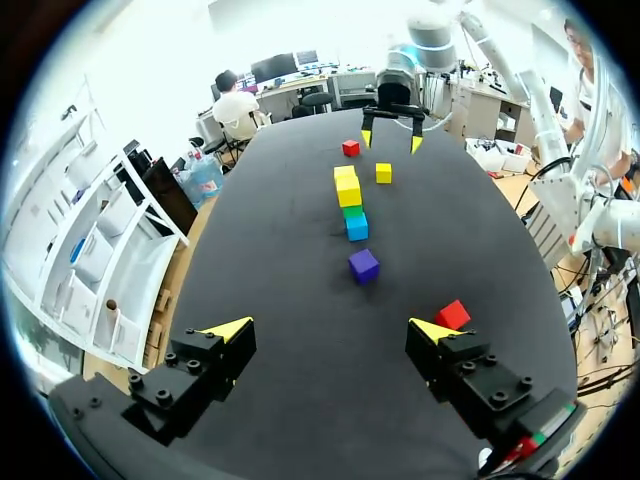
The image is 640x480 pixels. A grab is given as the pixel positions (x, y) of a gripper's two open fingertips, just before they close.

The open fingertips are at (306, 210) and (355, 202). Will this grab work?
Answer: No

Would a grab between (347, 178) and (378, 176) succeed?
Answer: No

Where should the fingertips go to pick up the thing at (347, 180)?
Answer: [[330, 196], [364, 191]]

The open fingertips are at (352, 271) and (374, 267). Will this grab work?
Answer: No

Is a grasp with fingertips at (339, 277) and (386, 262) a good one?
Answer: Yes

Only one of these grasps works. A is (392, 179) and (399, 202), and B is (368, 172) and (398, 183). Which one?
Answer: B

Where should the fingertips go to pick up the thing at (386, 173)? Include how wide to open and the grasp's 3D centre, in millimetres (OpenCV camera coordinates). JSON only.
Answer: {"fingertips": [[371, 177], [395, 177]], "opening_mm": 50, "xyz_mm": [111, -139, 409]}

